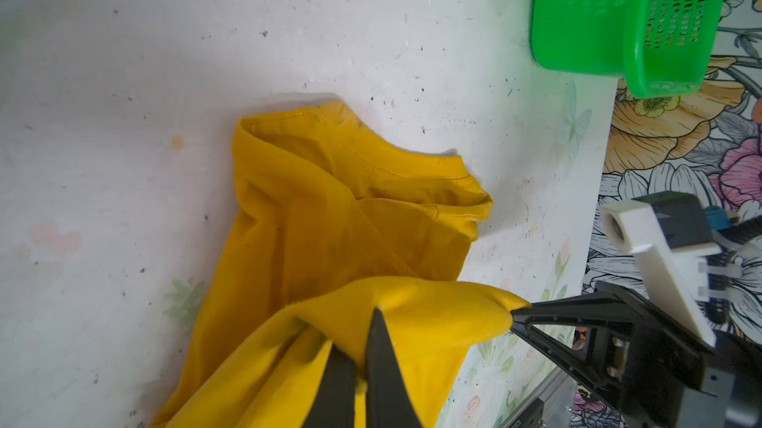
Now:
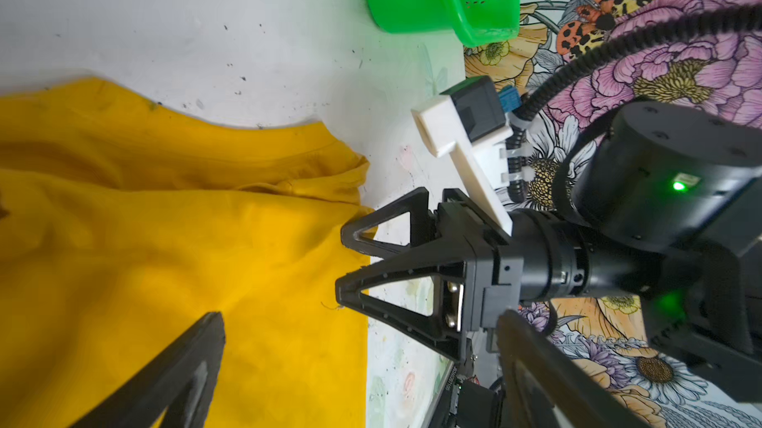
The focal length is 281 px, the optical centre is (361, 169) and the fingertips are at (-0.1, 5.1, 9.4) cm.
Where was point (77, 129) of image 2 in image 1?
[326, 134]
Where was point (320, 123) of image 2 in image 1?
[459, 157]
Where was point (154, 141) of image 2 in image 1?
[355, 148]
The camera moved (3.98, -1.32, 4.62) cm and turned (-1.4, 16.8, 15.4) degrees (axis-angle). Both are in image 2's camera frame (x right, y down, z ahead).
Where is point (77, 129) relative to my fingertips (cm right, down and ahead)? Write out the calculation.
Match in image 1: (326, 134)
Lens distortion: small
With the camera's turn undone = (326, 134) rotated by (1.4, -16.8, -15.4) degrees = (227, 147)
Parallax in x = 227 - 77 = 150 px
Pixels from centre = 227 - 361 = -134 px
Depth = (focal length · move right - pixels from centre · move ahead) / parallax = (281 · 3.98 - (-134) · 4.62) / 150 = (1118.38 - (-619.08)) / 150 = 1737.46 / 150 = 11.6 cm
Right of the camera ≈ -11.8 cm
Down from the camera ≈ -1.5 cm
From the fingertips = (right, down, depth) - fingertips = (-11.8, -1.5, 11.6) - (-0.1, 5.1, 9.4) = (-11.7, -6.6, 2.2) cm
Would the fingertips close on that exact spot? no
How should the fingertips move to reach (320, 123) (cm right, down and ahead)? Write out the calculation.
Match in image 1: (459, 157)
Lens distortion: small
With the camera's turn undone = (459, 157) rotated by (1.4, -16.8, -15.4) degrees = (367, 137)
Parallax in x = 367 - 320 = 47 px
Pixels from centre = 367 - 361 = 6 px
Depth = (focal length · move right - pixels from centre · move ahead) / parallax = (281 · 3.98 - 6 · 4.62) / 47 = (1118.38 - 27.72) / 47 = 1090.66 / 47 = 23.2 cm
Right of the camera ≈ -3.4 cm
Down from the camera ≈ -3.5 cm
From the fingertips = (right, down, depth) - fingertips = (-3.4, -3.5, 23.2) - (-0.1, 5.1, 9.4) = (-3.3, -8.6, 13.8) cm
Would the fingertips close on that exact spot? no
